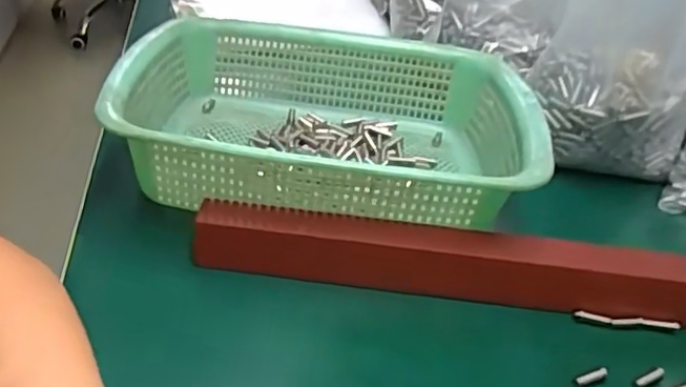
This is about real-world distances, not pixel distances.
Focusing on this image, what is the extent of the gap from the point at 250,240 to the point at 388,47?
0.808 feet

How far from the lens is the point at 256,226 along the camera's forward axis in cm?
38.3

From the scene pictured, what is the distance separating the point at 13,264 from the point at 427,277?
243 mm

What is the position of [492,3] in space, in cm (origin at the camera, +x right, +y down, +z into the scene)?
(14.4, -18.4, 62.6)

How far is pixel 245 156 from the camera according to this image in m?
0.376

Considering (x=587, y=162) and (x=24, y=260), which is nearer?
(x=24, y=260)

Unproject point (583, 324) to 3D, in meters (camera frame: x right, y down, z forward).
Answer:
(0.150, 0.082, 0.411)

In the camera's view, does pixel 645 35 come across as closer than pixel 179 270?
No

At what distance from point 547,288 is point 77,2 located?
245.5 centimetres

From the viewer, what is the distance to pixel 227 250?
0.397 metres

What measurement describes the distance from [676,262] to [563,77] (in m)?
0.182

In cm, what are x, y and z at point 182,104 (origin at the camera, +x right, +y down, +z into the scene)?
(-14.2, -7.8, 54.4)

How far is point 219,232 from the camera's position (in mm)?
386

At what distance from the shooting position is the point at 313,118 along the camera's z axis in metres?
0.557

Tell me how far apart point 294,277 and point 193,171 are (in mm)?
94

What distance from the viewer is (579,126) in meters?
0.521

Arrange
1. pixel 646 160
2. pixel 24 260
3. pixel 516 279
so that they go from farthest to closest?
pixel 646 160 > pixel 516 279 > pixel 24 260

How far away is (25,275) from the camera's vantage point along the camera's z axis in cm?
32.0

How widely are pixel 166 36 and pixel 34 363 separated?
32.1 centimetres

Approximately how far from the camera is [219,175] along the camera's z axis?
15.51 inches

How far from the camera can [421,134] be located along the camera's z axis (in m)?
0.566

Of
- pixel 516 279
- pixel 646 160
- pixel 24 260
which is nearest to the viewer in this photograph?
pixel 24 260
